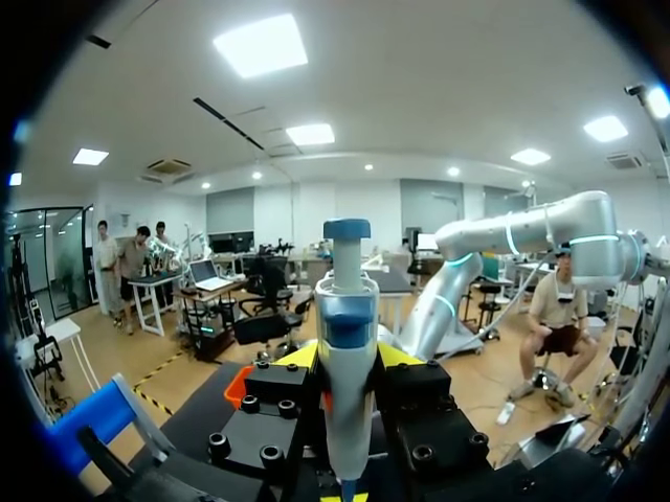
What's the front-to-back distance from the spot at (300, 270) to the spot at (482, 198), relative to the camera, in feet?

2.4 ft

What distance separates the spot at (380, 151) from the camera, in feet?

11.2 ft

Where along the depth axis is the spot at (236, 161), counting from the camera, in feet?

11.3 ft

